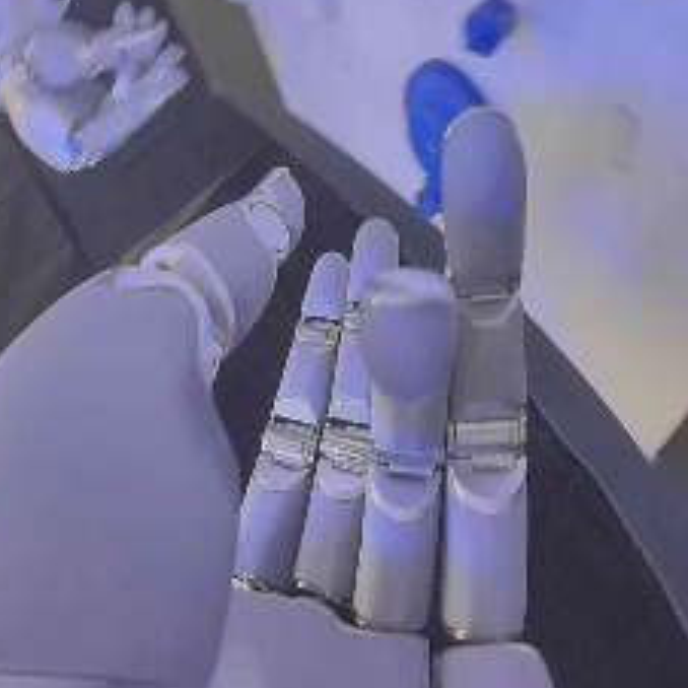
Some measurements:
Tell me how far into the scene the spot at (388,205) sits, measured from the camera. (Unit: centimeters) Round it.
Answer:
Its depth is about 32 cm.
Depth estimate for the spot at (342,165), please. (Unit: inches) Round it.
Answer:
Roughly 14 in.
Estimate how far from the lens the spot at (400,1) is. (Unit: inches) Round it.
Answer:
About 7 in from the camera.
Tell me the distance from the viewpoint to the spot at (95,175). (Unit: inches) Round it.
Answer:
The depth is 41 in.
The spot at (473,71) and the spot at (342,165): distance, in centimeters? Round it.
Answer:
Around 20 cm, point to point.
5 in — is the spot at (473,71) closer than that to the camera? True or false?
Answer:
false
